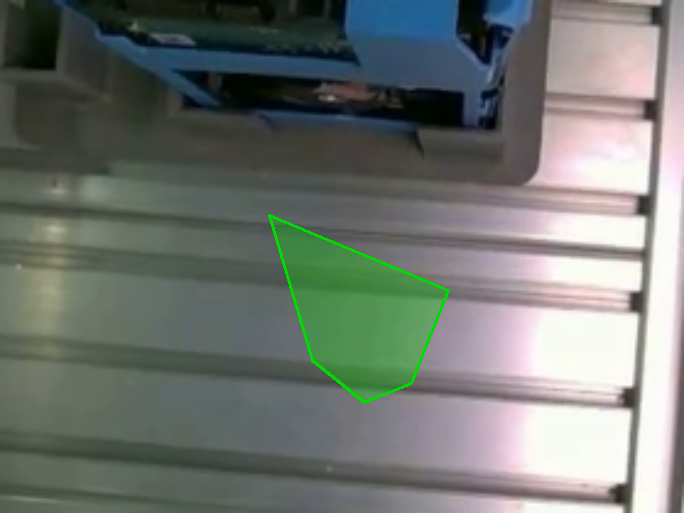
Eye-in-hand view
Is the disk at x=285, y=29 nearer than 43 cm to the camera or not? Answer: yes
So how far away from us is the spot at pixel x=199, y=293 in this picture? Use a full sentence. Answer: The distance from the camera to the spot at pixel x=199, y=293 is 37.0 cm.
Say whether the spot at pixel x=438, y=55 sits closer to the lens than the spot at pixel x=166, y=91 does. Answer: yes
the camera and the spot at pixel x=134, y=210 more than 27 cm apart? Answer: yes
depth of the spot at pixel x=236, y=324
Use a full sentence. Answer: The spot at pixel x=236, y=324 lies at roughly 36.7 cm from the camera.
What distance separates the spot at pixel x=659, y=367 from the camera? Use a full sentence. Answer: The spot at pixel x=659, y=367 has a depth from the camera of 34.1 cm.
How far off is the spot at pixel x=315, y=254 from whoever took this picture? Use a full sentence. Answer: Seen from the camera, the spot at pixel x=315, y=254 lies at a depth of 36.4 cm.
